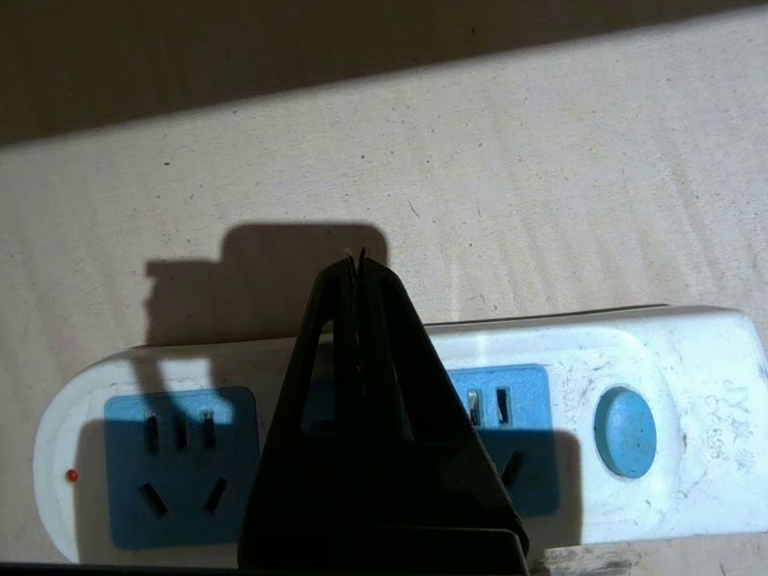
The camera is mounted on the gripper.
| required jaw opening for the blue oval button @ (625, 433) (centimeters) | 1.4 |
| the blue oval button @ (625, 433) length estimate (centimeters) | 2.0 |
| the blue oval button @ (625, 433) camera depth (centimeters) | 11.9 |
